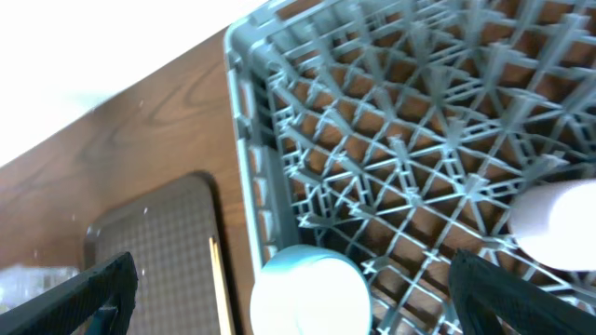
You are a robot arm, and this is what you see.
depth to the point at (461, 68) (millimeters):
339
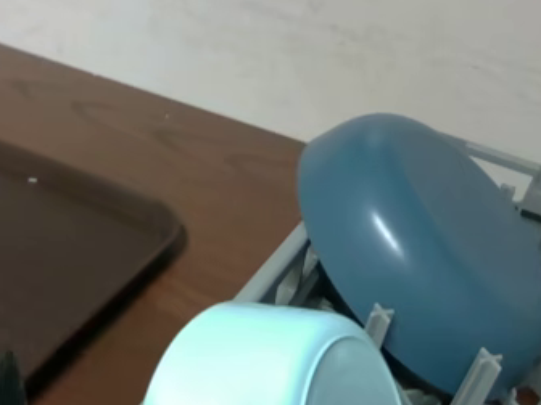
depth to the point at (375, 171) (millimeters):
282
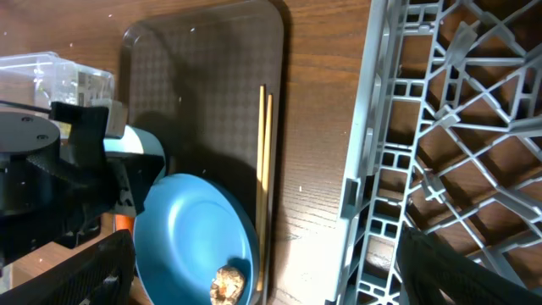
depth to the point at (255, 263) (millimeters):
316
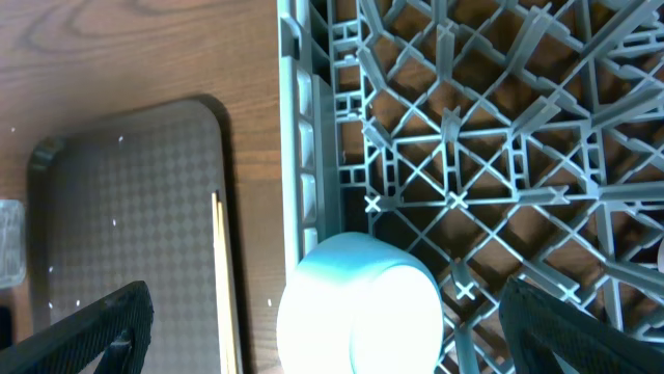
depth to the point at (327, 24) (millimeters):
311
